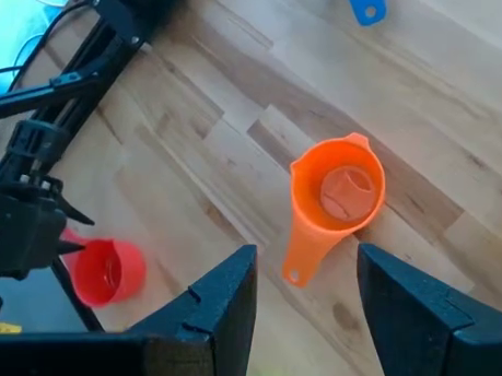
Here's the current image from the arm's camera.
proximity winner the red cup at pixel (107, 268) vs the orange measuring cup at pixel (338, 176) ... the orange measuring cup
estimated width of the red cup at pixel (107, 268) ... 9.2 centimetres
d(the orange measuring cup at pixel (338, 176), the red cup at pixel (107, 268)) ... 30.1 centimetres
